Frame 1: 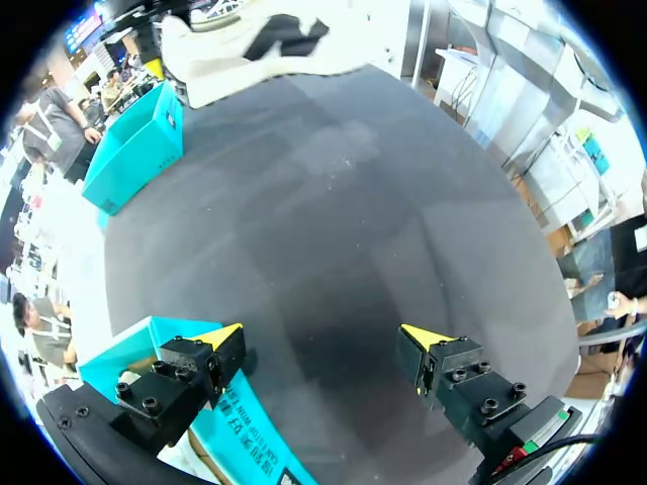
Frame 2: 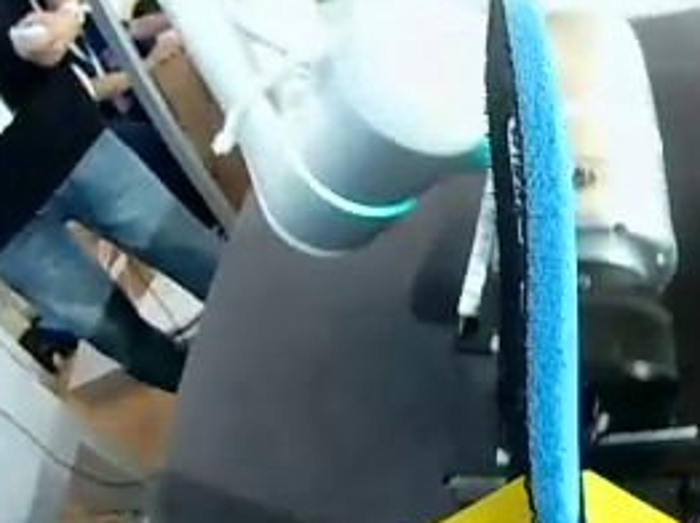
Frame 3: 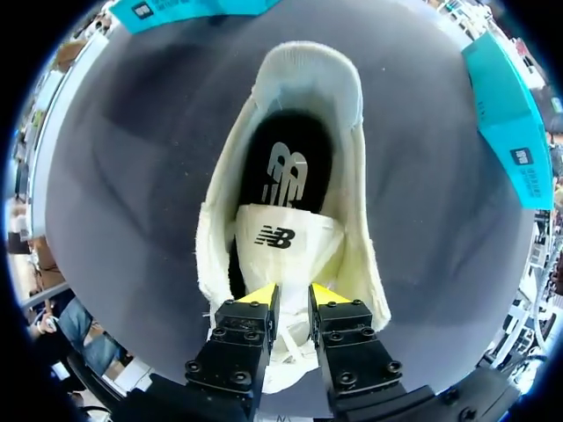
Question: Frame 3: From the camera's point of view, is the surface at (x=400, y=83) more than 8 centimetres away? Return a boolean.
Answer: True

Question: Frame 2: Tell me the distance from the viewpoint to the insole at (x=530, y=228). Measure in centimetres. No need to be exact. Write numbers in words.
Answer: Eight centimetres

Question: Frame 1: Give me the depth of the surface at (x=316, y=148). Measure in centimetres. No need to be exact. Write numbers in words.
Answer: Thirty-eight centimetres

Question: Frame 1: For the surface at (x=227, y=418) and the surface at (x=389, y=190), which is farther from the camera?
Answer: The surface at (x=389, y=190)

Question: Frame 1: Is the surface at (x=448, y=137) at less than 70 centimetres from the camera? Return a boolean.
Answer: True

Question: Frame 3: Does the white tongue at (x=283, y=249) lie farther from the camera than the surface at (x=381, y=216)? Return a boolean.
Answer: False

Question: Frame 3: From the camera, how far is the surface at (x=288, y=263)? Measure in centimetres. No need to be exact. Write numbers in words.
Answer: Ten centimetres

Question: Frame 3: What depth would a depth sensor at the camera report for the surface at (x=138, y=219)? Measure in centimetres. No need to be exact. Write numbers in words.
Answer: Seventeen centimetres

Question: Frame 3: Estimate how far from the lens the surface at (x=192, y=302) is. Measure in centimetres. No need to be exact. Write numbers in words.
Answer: Eighteen centimetres

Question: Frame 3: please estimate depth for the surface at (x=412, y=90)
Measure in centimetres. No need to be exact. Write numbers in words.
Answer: Seventeen centimetres

